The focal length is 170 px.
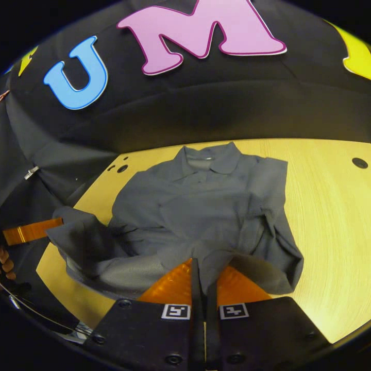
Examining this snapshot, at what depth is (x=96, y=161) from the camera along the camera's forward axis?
857 mm

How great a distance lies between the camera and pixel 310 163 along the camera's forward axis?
33.9cm

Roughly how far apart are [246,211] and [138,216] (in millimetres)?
217

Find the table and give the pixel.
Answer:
[348, 221]

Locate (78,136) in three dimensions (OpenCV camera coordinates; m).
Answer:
(-0.554, -0.285, 0.678)

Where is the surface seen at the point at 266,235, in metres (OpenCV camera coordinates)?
(0.134, 0.095, 0.239)

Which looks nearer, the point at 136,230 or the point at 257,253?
the point at 257,253

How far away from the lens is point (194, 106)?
43.1 cm

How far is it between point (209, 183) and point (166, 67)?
1.197 feet

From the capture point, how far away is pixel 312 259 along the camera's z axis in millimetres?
182

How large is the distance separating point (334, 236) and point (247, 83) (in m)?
0.431

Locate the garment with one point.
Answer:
[198, 206]

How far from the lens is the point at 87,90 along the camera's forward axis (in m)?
0.402

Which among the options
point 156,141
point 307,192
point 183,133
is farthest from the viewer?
point 156,141

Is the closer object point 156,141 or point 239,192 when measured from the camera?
point 239,192

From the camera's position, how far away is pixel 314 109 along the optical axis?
30.7cm

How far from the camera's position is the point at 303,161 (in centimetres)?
35.3

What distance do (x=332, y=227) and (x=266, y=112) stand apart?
14.79 inches

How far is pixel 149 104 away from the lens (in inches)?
17.86
